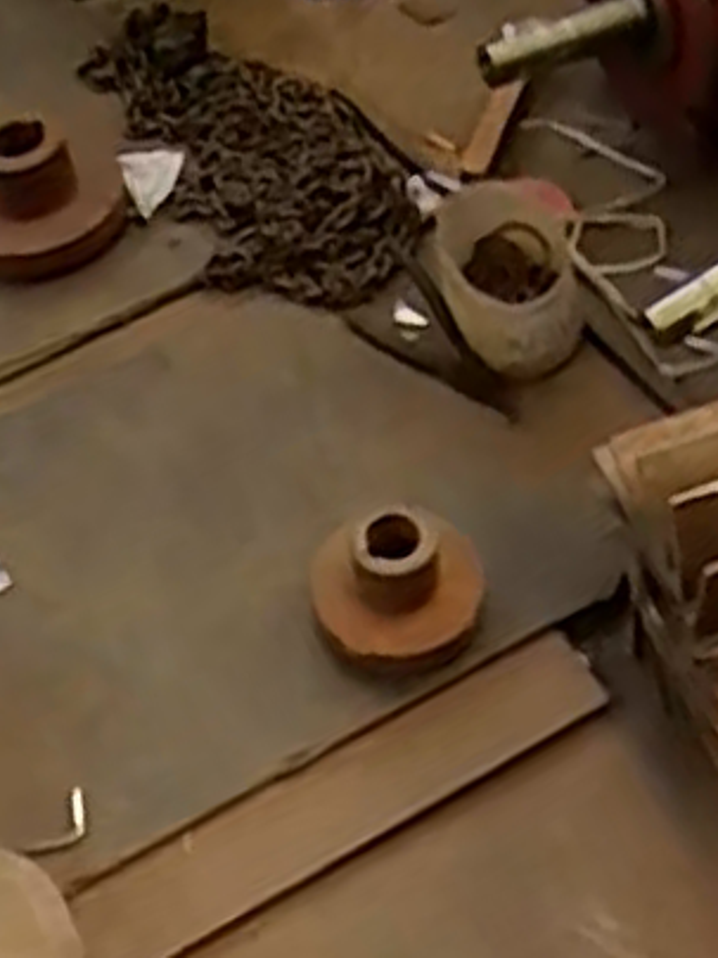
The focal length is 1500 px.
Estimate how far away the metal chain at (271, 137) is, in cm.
136.9
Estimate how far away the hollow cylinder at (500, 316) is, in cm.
122.1
